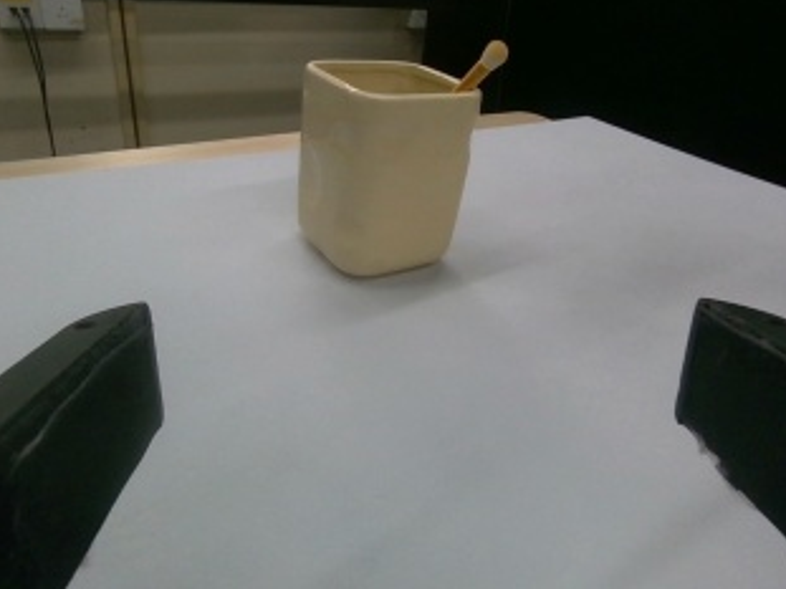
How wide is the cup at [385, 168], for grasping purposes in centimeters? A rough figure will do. 10
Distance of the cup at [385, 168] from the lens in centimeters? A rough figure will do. 29
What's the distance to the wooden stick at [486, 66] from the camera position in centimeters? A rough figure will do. 29
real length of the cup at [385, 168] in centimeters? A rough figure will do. 14
